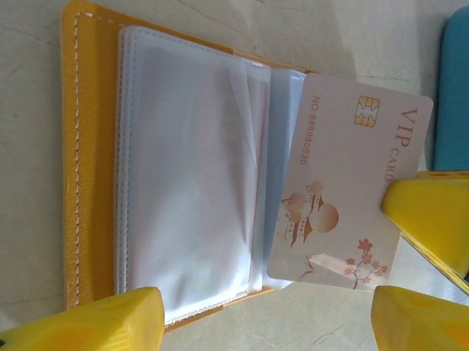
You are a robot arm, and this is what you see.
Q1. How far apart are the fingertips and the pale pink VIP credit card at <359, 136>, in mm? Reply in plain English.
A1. Straight-line range from the fingertips to the pale pink VIP credit card at <359, 136>: 76mm.

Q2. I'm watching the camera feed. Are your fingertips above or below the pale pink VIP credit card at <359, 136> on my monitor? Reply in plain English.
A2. In the picture, the fingertips are below the pale pink VIP credit card at <359, 136>.

